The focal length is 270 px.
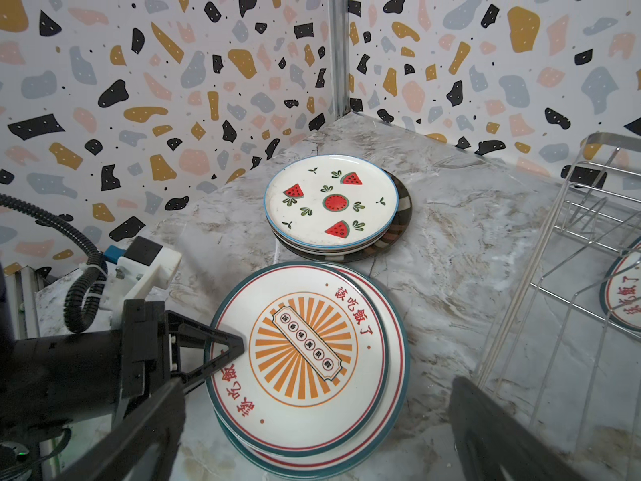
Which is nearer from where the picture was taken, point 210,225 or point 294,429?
point 294,429

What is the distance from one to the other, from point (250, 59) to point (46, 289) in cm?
51.0

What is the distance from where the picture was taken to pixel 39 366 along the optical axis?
171 millimetres

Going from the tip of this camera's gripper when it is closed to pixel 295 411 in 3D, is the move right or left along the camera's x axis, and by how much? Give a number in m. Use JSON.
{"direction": "left", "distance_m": 0.023}

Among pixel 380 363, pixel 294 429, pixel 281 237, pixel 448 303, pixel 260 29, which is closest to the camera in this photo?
pixel 294 429

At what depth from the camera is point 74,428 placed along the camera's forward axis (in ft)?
0.912

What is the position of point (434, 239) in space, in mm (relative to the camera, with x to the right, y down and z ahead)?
(168, -2, 397)

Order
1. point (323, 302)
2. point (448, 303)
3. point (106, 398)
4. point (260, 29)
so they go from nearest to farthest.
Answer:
point (106, 398), point (323, 302), point (448, 303), point (260, 29)

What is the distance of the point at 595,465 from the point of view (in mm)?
225

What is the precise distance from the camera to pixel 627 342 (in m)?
0.283

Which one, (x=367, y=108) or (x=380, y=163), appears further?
(x=367, y=108)

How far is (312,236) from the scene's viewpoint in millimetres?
375

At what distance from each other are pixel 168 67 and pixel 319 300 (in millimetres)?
448

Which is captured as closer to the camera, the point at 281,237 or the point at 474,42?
the point at 281,237

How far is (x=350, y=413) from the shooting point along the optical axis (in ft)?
0.783

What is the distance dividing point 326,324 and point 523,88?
0.488m

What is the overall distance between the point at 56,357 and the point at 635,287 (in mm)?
517

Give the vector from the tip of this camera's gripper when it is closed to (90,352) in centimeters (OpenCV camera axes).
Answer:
(-15.8, 2.2, 8.8)

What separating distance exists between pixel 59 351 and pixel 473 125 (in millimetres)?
660

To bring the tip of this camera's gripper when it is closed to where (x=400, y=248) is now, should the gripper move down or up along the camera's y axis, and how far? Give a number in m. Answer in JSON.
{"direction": "up", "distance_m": 0.039}

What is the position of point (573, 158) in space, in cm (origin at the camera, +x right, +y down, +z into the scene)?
(42.2, -12.7, 45.0)

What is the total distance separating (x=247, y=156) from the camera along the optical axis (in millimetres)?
629

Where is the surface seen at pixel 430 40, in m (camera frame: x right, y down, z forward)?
(0.209, -0.355, 0.511)

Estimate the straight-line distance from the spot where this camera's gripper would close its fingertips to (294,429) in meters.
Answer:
0.174

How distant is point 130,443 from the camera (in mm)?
68

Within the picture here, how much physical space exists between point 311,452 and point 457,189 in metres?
0.421

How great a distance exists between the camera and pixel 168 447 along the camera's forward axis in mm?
85
